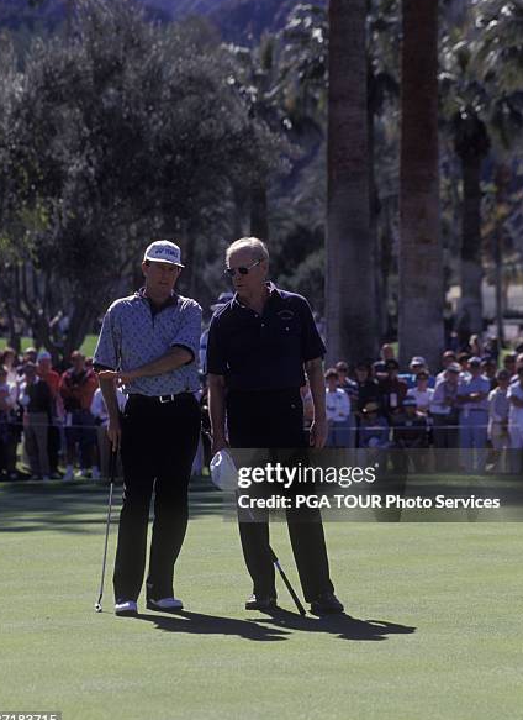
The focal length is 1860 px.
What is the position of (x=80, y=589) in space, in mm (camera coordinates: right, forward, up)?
(-1026, 10585, -1303)

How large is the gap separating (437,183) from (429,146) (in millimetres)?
665

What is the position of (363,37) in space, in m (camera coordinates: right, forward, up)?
(1.48, 27.14, 4.69)

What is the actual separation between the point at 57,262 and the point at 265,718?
37.7 m

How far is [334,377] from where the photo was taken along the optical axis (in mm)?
23783

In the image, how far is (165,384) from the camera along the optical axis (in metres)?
9.59

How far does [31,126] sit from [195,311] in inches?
1276

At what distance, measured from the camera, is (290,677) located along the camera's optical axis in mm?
7356

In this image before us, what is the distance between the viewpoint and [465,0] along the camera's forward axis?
56.0 metres

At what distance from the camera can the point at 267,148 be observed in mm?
43842

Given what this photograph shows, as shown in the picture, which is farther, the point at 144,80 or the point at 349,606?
the point at 144,80

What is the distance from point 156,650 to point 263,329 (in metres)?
1.94

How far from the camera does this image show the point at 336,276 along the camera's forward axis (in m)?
27.6

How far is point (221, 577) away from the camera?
437 inches

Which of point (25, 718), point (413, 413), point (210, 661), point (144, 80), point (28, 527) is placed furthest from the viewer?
point (144, 80)

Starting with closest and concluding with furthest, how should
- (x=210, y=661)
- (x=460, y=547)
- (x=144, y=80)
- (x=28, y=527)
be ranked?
(x=210, y=661) < (x=460, y=547) < (x=28, y=527) < (x=144, y=80)

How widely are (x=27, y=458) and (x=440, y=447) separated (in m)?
5.71

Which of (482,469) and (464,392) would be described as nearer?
(482,469)

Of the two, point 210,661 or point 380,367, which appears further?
point 380,367

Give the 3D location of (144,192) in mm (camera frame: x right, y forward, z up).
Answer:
(-2638, 42182, 3796)

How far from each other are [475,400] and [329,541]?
11.1 meters

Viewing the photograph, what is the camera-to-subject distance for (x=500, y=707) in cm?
669

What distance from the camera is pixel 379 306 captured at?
206 ft
